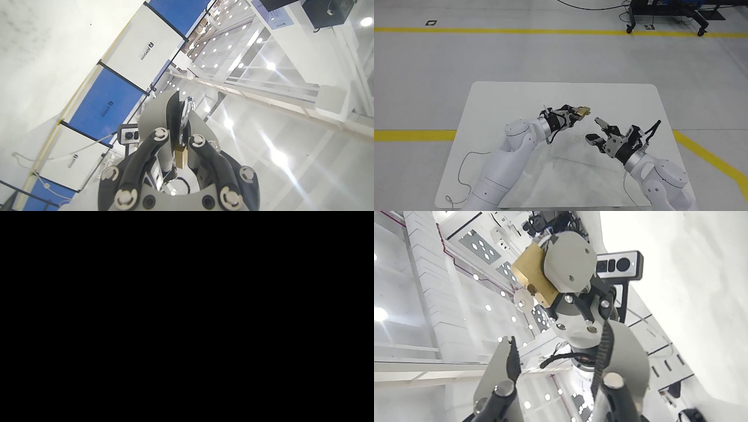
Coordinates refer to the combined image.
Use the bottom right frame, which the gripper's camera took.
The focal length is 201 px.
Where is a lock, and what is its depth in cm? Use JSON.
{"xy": [531, 273], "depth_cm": 16.0}
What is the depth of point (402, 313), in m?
3.304
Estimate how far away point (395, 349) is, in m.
2.916
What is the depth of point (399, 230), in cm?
395.5
